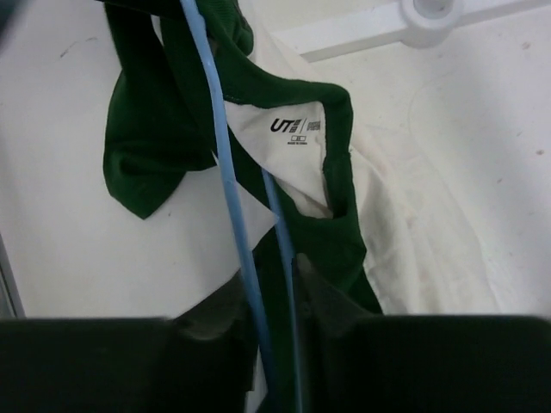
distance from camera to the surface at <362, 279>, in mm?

248 mm

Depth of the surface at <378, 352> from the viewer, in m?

0.033 m

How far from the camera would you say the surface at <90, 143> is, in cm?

33.0 cm

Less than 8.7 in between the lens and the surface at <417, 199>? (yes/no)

no

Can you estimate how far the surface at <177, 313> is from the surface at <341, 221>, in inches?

7.0 in

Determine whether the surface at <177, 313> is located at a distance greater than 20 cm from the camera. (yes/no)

yes

